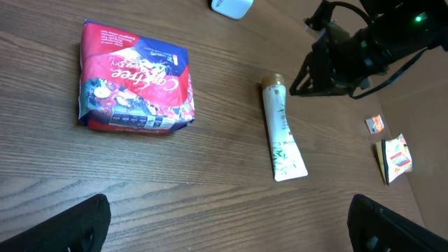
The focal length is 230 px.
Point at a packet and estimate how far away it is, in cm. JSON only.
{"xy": [136, 90], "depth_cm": 25.8}
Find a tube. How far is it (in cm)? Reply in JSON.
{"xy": [290, 169], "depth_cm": 42.5}
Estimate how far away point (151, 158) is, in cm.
30.1
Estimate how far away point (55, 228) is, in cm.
6.7
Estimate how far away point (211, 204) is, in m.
0.329
